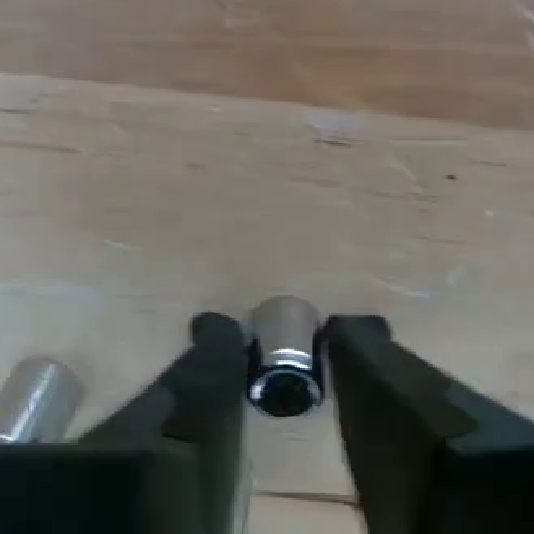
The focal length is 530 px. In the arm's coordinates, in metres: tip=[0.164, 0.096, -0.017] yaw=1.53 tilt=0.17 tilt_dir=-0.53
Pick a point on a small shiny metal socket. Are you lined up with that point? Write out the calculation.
Small shiny metal socket: pixel (283, 375)
Spot straight below the gripper: (294, 332)
Error right in the image: about -0.002 m
Error up in the image: about 0.004 m
Image right, in the arm's axes = (cos(yaw), sin(yaw)) = (cos(1.53), sin(1.53)) = (0.041, 0.999)
Image up, in the arm's axes = (-sin(yaw), cos(yaw)) = (-0.999, 0.041)
Move = error right * image right + error up * image up = -0.002 * (0.041, 0.999) + 0.004 * (-0.999, 0.041) = (-0.004, -0.002) m
Goal = tip + move = (0.164, 0.096) + (-0.004, -0.002) = (0.160, 0.094) m
Distance to move = sqrt((-0.004)^2 + (-0.002)^2) = 0.004 m
Lined up (within 0.02 m)? 0.004 < 0.02, so yes
